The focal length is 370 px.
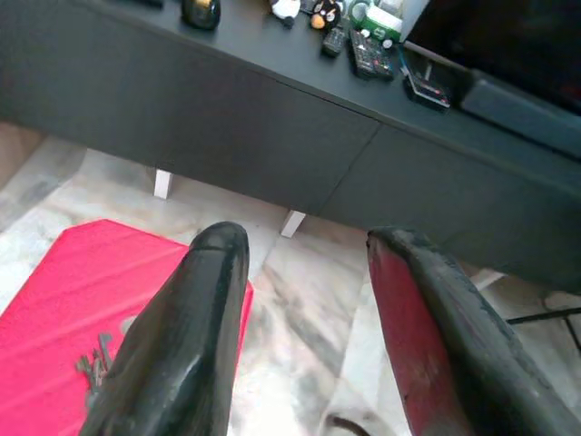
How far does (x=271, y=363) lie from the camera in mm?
895

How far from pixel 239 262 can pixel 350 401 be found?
96.8 centimetres

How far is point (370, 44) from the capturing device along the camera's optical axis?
0.875 metres

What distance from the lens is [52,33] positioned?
0.620 m

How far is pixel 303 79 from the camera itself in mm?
681

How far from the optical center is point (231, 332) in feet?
0.229

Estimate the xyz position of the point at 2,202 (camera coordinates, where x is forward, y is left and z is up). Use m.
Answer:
(0.896, 0.707, 0.018)

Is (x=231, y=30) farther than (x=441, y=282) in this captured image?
Yes

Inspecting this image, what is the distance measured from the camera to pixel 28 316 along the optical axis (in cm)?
38.7

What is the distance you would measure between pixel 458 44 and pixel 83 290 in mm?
908

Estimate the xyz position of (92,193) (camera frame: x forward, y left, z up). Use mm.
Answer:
(996, 540, 46)

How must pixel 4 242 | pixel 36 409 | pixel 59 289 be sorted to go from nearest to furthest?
pixel 36 409 → pixel 59 289 → pixel 4 242

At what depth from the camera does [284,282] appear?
104.7cm

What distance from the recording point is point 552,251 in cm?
97.7

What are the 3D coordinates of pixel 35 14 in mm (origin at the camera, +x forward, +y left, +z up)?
(598, 414, 319)

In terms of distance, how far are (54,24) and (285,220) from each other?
717 mm

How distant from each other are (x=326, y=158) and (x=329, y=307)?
1.538 ft

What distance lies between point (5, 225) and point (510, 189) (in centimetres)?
118.9

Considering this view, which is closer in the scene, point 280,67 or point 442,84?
point 280,67

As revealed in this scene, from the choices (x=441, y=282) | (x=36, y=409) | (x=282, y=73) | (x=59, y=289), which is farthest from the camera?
(x=282, y=73)

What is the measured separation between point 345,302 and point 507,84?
71.4cm

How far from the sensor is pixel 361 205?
0.899m

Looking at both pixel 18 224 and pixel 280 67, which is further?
pixel 18 224
